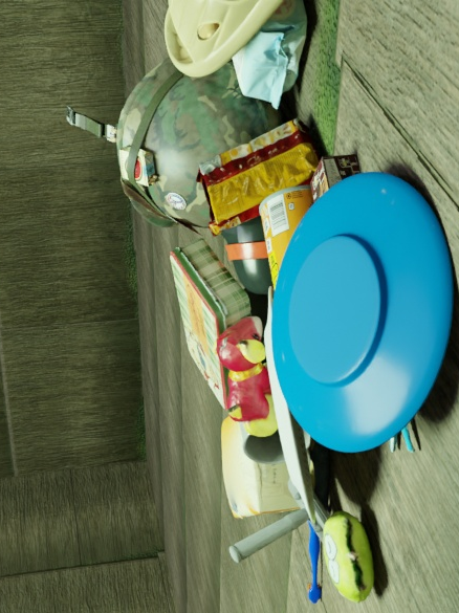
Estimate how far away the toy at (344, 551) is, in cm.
97.2
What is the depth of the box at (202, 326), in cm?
113.9
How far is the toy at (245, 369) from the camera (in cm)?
105.6
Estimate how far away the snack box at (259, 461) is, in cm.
129.8
